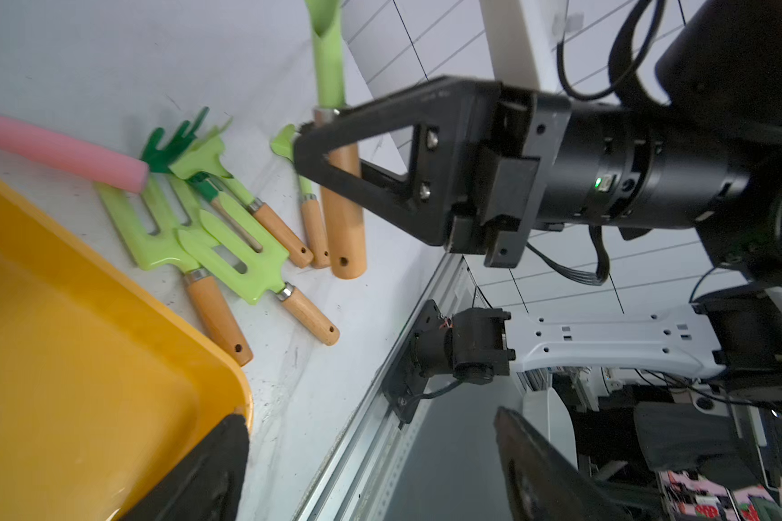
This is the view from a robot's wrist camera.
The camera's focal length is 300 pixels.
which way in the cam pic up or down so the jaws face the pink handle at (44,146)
up
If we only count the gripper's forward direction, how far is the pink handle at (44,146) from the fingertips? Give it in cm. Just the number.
15.1
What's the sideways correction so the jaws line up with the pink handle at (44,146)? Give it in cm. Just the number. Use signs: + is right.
-21.4
